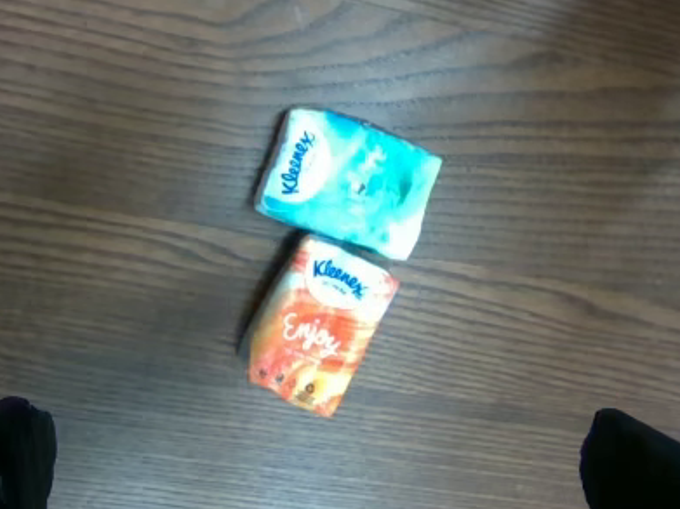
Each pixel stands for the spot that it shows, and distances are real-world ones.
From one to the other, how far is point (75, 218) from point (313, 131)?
121 mm

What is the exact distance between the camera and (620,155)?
1.019 feet

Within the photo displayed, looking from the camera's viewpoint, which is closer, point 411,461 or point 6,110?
point 6,110

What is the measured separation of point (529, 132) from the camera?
299 mm

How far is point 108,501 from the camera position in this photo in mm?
286

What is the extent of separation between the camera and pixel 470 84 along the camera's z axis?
29.0 centimetres

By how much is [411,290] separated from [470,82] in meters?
0.11

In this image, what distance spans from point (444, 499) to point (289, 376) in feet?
0.41

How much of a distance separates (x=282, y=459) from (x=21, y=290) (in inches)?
6.15

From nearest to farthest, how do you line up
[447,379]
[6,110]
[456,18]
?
1. [6,110]
2. [456,18]
3. [447,379]

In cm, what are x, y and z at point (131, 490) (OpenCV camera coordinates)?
(-10.7, 12.1, 28.7)

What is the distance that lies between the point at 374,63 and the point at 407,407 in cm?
18.1

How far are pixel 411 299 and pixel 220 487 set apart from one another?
0.460 ft

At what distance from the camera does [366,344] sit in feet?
0.90

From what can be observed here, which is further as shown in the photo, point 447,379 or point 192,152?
point 447,379

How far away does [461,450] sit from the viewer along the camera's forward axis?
1.044 ft

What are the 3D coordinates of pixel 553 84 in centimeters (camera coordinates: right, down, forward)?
(11.2, -9.0, 29.8)

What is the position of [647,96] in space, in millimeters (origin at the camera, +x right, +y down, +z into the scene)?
(166, -86, 309)

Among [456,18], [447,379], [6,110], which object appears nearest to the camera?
[6,110]

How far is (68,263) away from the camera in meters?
0.27

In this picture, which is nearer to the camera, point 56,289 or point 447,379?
point 56,289

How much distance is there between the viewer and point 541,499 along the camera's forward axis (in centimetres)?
33.2

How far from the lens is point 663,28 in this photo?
30.5 centimetres
